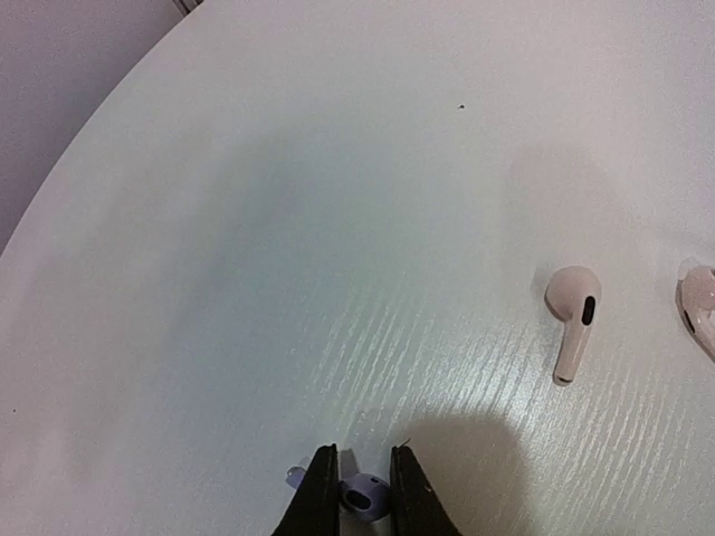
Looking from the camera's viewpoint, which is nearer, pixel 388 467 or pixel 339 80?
pixel 388 467

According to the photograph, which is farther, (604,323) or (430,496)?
(604,323)

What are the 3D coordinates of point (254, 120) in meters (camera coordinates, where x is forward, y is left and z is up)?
(0.187, 0.056, 0.078)

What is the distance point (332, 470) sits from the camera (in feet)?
0.26

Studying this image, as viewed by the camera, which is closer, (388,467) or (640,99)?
(388,467)

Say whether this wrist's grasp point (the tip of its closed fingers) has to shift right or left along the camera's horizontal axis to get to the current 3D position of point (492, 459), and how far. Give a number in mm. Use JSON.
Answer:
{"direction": "right", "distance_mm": 35}

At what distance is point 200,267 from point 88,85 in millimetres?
377

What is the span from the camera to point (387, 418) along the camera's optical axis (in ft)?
0.34

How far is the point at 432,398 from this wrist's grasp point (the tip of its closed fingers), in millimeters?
27

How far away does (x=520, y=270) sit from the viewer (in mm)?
111

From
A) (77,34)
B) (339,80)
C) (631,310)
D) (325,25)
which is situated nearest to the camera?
(631,310)

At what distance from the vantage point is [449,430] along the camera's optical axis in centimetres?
9.7

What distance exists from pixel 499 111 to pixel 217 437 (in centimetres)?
16.4

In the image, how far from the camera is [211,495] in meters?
0.11

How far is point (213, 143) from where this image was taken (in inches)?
7.47

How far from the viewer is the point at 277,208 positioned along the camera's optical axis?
152 mm

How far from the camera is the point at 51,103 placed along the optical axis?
0.991 ft

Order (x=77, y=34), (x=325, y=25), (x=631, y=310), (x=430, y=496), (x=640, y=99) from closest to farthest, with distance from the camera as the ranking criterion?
(x=430, y=496) → (x=631, y=310) → (x=640, y=99) → (x=325, y=25) → (x=77, y=34)

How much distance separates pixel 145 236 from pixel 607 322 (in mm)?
202

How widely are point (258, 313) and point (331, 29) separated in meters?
0.19

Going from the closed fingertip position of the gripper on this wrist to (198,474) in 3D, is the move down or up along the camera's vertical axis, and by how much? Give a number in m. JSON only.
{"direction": "down", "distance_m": 0.020}

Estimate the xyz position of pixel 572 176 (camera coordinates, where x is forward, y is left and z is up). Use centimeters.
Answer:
(11.9, -7.6, 3.2)

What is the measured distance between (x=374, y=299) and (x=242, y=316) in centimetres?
5.0

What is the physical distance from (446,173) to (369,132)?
0.138ft

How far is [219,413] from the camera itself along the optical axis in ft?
0.39

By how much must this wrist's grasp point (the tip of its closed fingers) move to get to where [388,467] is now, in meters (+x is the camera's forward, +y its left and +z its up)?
(0.004, -0.007, -0.004)

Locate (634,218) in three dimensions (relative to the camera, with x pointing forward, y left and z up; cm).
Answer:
(10.5, -9.2, 1.6)
